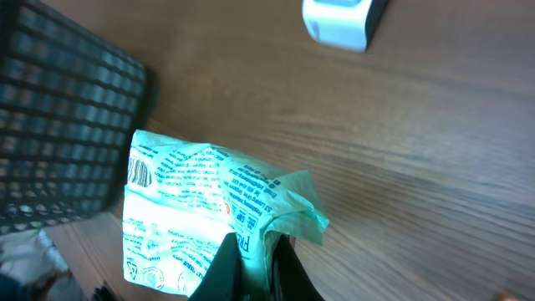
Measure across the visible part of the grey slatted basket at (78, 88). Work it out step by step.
True span ≈ 34.7 cm
Opposite edges: (78, 26), (78, 219)
Span in pixels = 219 − 26 = 193 px
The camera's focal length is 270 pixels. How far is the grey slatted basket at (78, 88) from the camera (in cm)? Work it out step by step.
Depth = focal length × true span ÷ span in pixels = 270 × 34.7 ÷ 193 = 48.5 cm
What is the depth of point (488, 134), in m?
0.284
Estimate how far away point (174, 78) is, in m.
0.563
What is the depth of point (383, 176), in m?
0.329
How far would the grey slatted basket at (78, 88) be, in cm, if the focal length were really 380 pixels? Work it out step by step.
Depth = focal length × true span ÷ span in pixels = 380 × 34.7 ÷ 193 = 68.3 cm
